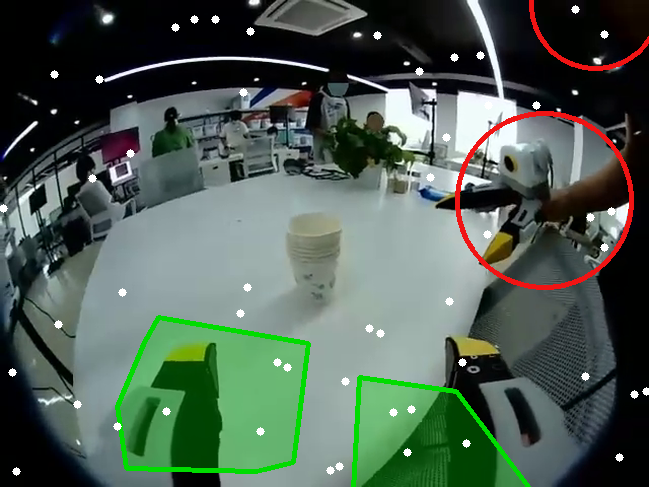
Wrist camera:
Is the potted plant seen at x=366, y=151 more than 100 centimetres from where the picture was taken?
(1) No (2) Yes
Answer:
1
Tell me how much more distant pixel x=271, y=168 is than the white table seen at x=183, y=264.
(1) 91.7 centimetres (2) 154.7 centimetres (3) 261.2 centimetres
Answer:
3
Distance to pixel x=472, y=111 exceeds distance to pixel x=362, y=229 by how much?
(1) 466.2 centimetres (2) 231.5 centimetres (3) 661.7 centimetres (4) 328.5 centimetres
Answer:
4
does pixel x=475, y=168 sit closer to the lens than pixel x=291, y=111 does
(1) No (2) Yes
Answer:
2
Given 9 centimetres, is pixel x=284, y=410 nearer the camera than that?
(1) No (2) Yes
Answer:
1
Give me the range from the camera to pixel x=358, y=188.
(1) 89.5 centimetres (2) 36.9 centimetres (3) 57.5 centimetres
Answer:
1
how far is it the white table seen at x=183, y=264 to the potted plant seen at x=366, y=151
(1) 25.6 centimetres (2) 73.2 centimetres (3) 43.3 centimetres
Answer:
2
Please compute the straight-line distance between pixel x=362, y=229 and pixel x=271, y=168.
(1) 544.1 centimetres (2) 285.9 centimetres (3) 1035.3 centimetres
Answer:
2
